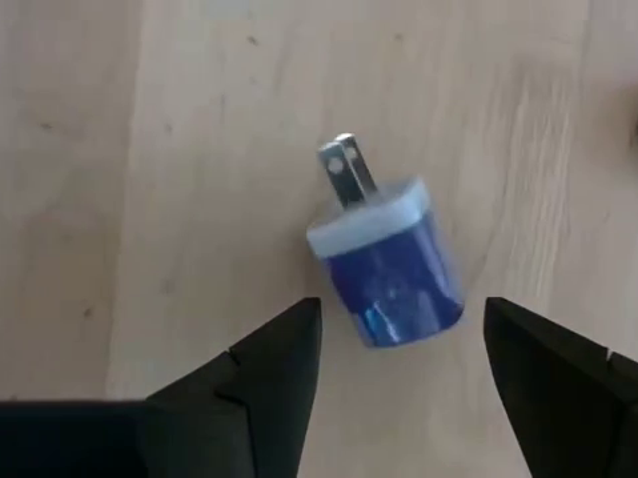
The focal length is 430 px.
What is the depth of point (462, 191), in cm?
14.0
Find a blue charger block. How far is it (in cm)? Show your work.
Position in the image: (374, 240)
Opposite edges: (362, 204), (427, 335)
Span in the image = sqrt((427 - 362)^2 + (335 - 204)^2) = 146 px
Actual span ≈ 3.5 cm
Depth = focal length * actual span / span in the image = 430 * 3.5 / 146 = 10.3 cm
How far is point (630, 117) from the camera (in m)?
0.168
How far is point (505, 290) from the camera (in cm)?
15.0
